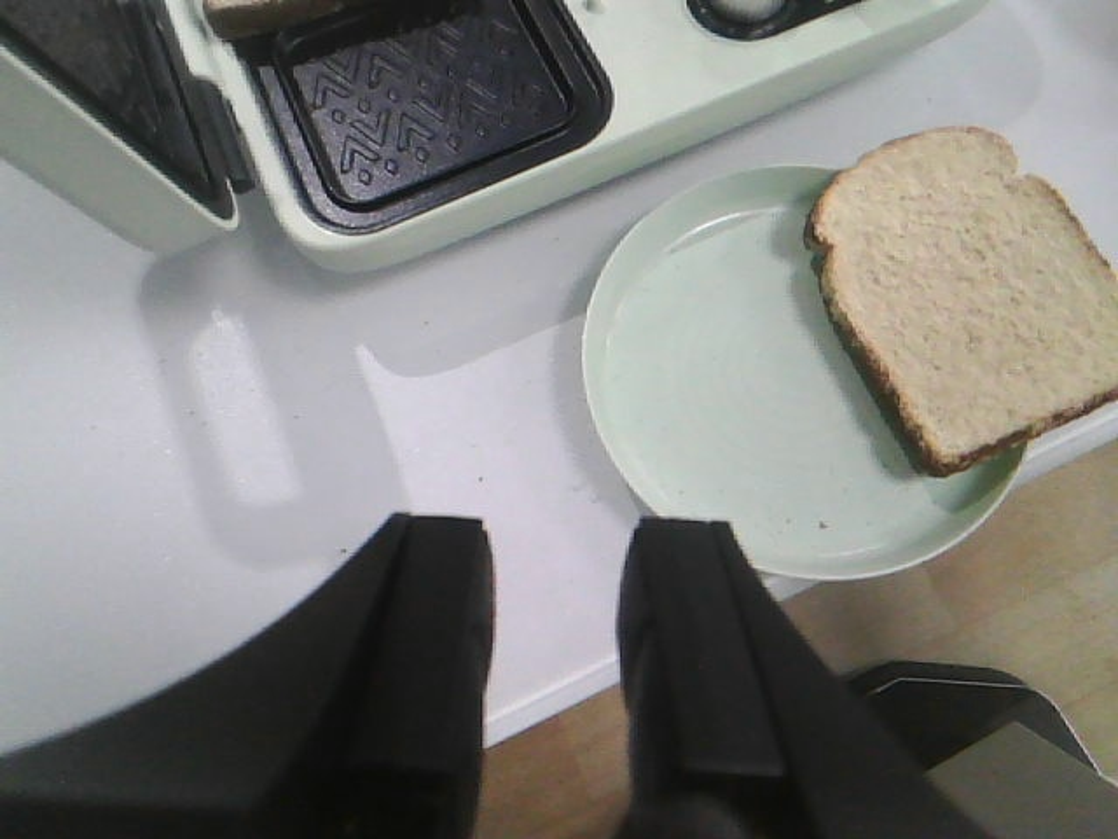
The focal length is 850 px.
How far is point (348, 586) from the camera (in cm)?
9.2
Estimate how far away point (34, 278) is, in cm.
40.1
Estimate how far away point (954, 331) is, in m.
0.344
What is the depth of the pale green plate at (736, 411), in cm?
34.5
